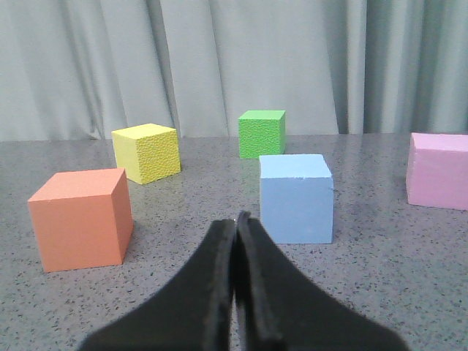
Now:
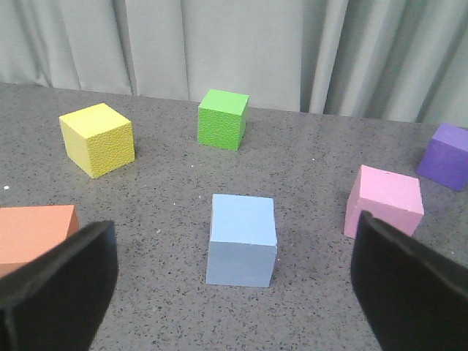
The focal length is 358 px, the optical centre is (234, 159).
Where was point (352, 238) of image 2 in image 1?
[419, 205]
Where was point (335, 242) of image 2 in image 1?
[400, 209]
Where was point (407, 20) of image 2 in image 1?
[427, 35]
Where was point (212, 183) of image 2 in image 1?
[258, 180]
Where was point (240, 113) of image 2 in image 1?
[278, 118]
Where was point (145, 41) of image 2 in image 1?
[187, 82]
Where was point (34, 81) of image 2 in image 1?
[89, 135]
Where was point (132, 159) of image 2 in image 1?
[178, 170]
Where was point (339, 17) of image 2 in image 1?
[361, 37]
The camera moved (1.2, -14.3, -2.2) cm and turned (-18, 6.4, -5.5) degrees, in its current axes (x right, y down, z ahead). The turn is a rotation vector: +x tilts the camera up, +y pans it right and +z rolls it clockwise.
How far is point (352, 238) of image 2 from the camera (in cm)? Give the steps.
Match in image 1: (419, 205)
Lens distortion: small
With the camera's turn undone = (419, 205) rotated by (18, -6.4, 5.5) degrees = (371, 107)
Parallax in y = 107 - 238 = -131 px
Pixels from centre = 107 - 159 = -52 px
Depth = (focal length × move down - pixels from centre × move ahead) / parallax = (358 × (-14.3) - (-52) × (-2.2)) / (-131) = (-5119.4 - 114.4) / (-131) = -5233.8 / (-131) = 40.0 cm
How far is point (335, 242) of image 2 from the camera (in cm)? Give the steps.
Match in image 1: (400, 209)
Lens distortion: small
With the camera's turn undone = (400, 209) rotated by (18, -6.4, 5.5) degrees = (353, 109)
Parallax in y = 109 - 242 = -133 px
Pixels from centre = 109 - 159 = -50 px
Depth = (focal length × move down - pixels from centre × move ahead) / parallax = (358 × (-14.3) - (-50) × (-2.2)) / (-133) = (-5119.4 - 110) / (-133) = -5229.4 / (-133) = 39.3 cm
